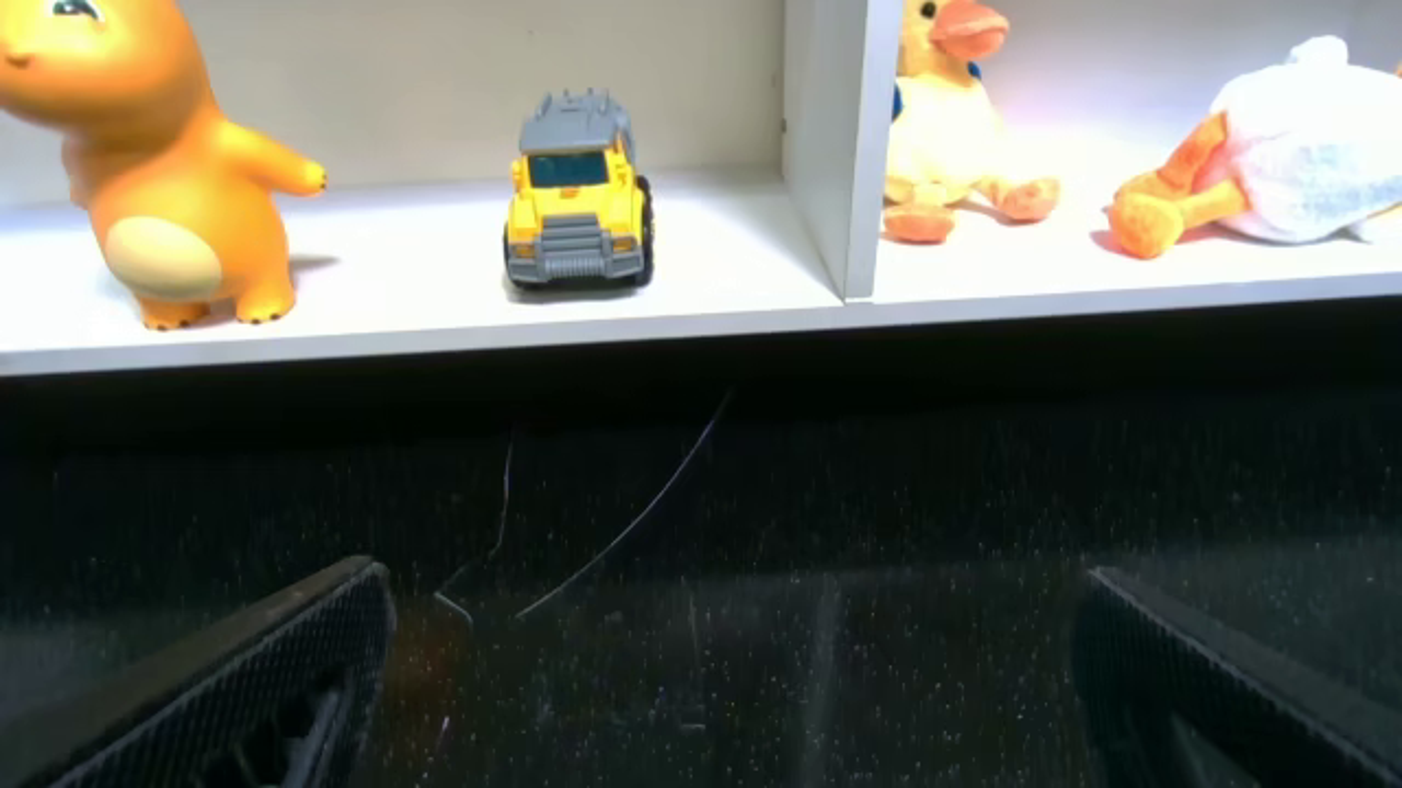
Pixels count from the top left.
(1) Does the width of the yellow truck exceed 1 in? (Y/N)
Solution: Y
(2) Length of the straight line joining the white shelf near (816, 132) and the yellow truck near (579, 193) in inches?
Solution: 4.8
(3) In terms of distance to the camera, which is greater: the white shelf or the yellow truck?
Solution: white shelf
